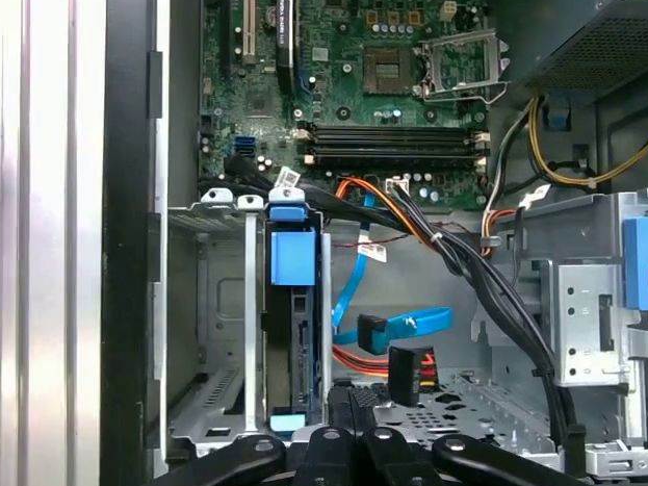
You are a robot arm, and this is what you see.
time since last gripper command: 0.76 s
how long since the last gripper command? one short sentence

The last gripper command was 0.76 s ago.

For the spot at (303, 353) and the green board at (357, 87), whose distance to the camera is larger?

The farther one is the green board.

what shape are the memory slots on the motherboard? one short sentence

They are long, narrow straight bars.

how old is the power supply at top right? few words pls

Can't tell from a photo.

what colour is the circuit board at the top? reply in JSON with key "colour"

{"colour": "green"}

